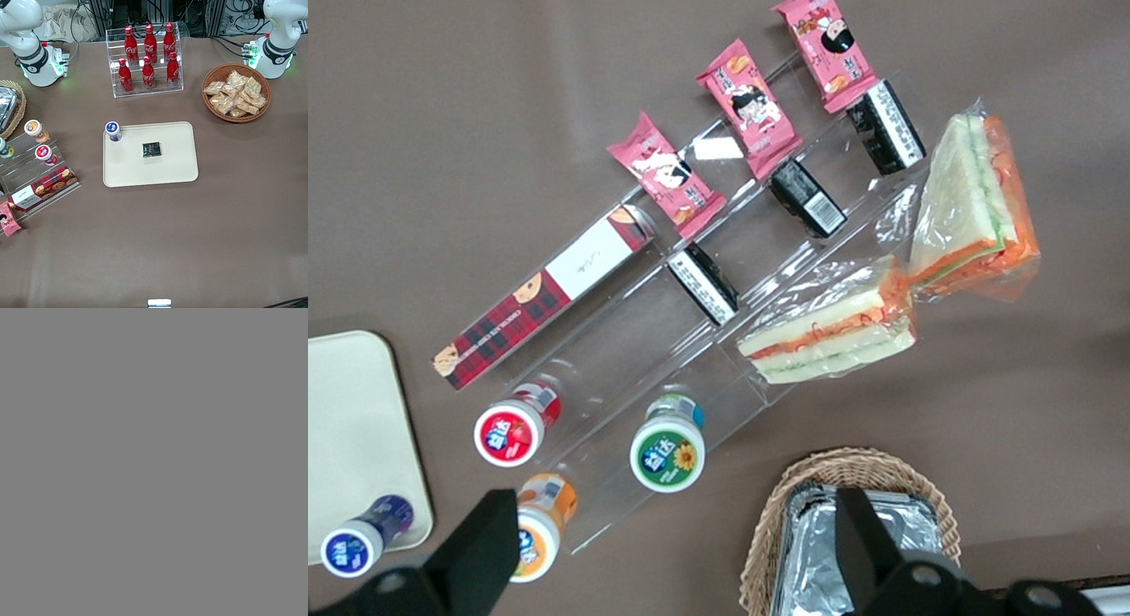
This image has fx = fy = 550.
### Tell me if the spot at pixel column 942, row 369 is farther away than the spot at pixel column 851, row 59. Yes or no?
Yes.

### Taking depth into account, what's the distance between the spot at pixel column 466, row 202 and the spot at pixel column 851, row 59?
Approx. 435 millimeters.

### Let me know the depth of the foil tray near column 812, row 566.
Approx. 585 millimeters.

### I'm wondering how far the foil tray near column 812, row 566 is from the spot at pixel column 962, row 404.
Approx. 253 millimeters.

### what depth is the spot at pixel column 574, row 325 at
Approx. 607 millimeters.

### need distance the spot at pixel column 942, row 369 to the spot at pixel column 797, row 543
Approx. 257 millimeters.

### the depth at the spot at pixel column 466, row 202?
Approx. 601 millimeters.

